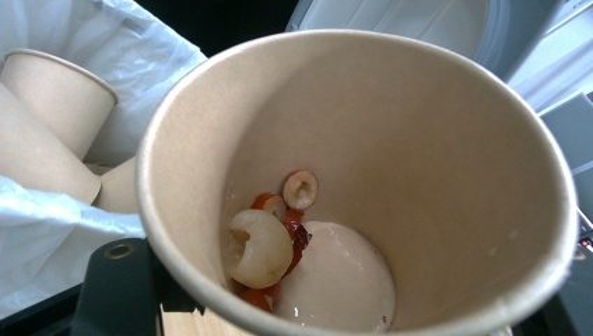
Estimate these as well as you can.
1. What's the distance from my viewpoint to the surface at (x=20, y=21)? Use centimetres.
20.4 centimetres
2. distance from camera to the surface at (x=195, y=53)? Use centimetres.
25.9 centimetres
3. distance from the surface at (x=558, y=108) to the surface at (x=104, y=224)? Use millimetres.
2264 millimetres
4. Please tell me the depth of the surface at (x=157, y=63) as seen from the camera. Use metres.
0.254 metres
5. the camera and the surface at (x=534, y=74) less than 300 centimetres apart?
Yes
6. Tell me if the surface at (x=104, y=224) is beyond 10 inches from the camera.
No
